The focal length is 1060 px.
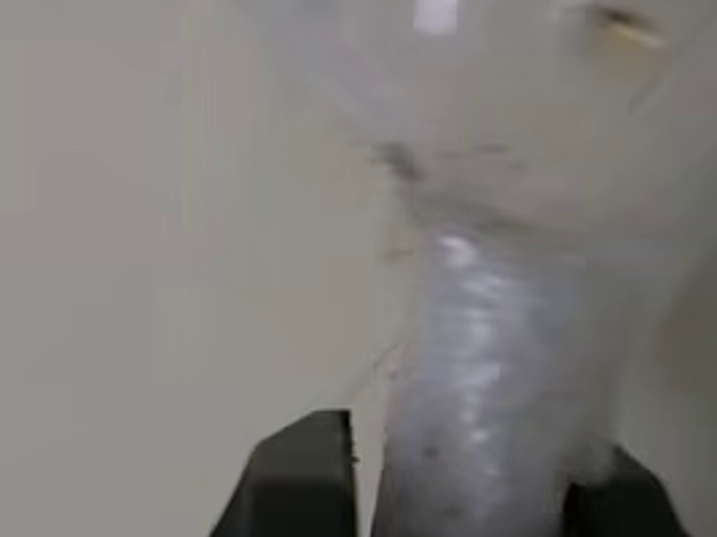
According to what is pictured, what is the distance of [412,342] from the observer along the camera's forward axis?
76 millimetres

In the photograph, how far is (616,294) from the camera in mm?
74

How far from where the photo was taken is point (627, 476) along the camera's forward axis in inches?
3.01

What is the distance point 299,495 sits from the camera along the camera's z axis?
0.071 metres

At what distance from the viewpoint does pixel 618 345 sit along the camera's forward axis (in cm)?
7.6

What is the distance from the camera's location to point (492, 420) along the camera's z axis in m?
0.073

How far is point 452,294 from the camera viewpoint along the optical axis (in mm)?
73
